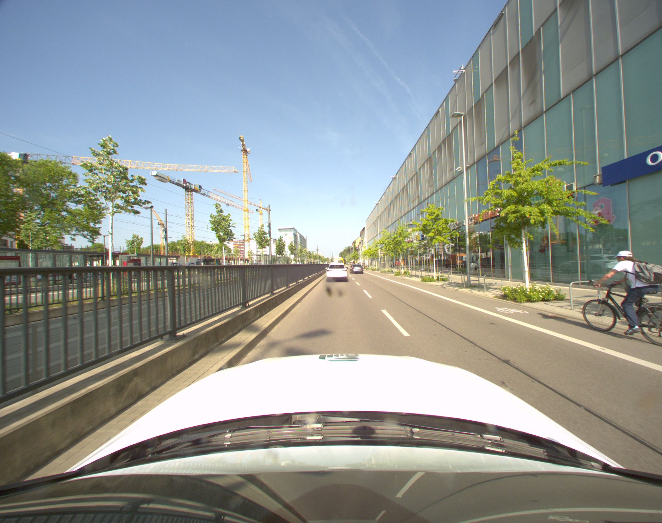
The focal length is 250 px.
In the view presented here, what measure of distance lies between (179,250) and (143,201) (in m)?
33.7

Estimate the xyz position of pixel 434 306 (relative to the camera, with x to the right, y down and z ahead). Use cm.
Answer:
(349, 162, 876)

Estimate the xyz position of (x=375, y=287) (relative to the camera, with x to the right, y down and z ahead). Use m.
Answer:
(2.49, 1.70, 15.31)

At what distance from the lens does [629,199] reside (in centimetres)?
947

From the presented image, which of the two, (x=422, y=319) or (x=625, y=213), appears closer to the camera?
(x=422, y=319)

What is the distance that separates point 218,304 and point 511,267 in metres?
17.8

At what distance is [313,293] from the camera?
42.4 feet

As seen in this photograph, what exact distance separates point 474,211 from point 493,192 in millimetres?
10227

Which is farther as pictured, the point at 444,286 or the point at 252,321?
the point at 444,286

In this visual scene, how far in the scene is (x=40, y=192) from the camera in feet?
108

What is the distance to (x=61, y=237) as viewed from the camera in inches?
1345

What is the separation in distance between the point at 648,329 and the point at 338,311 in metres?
6.62

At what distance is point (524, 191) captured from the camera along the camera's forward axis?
9528mm

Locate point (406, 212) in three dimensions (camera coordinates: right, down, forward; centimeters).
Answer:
(1138, -757, 3995)

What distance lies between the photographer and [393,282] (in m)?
19.9

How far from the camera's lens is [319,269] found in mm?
28448

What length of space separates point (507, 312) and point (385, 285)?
9539 millimetres

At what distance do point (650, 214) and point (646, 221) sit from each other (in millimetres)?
271

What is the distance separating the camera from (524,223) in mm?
9999

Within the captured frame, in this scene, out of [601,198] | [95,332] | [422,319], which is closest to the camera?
[95,332]

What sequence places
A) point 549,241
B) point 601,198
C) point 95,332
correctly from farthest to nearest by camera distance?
point 549,241, point 601,198, point 95,332

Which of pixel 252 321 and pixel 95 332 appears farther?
pixel 252 321

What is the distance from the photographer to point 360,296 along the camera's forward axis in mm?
11447
